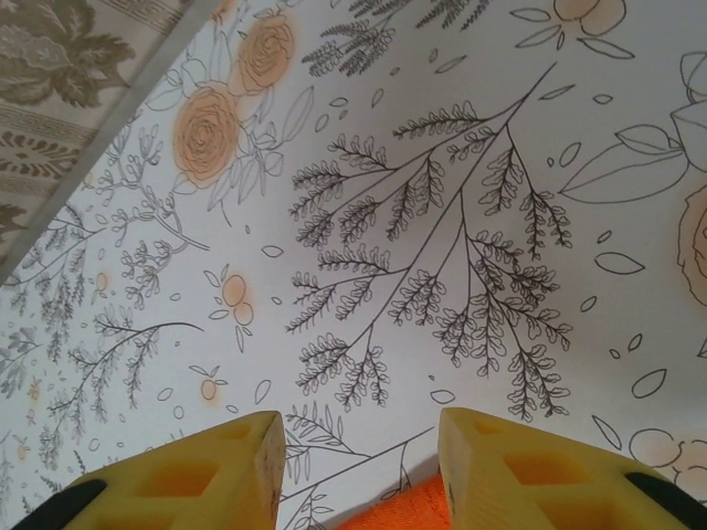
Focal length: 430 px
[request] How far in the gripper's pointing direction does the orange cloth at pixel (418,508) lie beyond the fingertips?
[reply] 1.2 centimetres
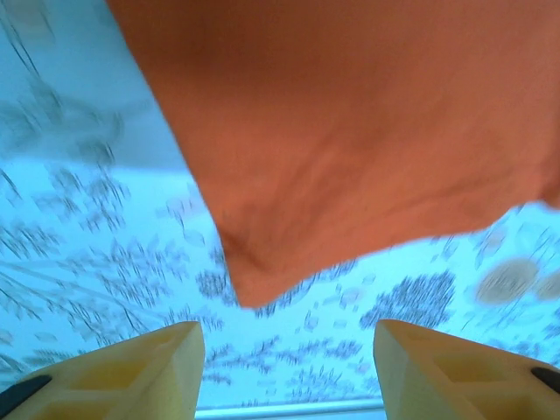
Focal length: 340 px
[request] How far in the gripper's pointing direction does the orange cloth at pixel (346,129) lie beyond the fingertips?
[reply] 5.9 centimetres
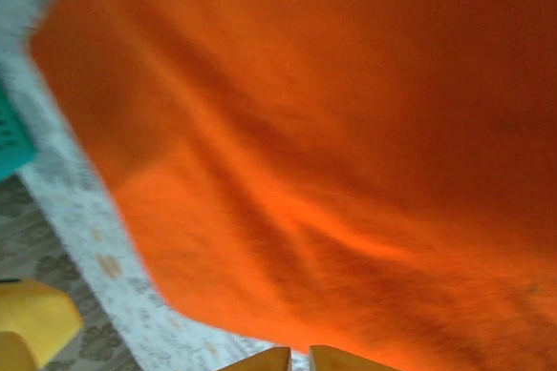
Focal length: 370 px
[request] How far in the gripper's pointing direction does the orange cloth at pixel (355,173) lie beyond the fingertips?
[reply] 4.9 centimetres
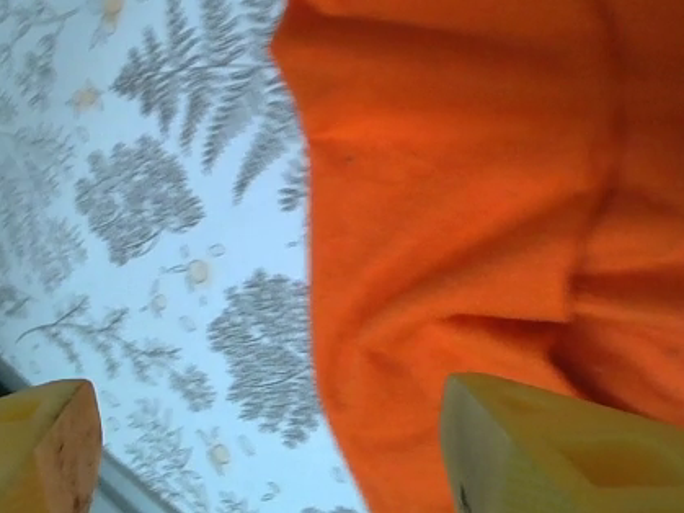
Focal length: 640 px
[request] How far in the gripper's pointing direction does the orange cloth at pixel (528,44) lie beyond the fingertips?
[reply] 10.0 centimetres
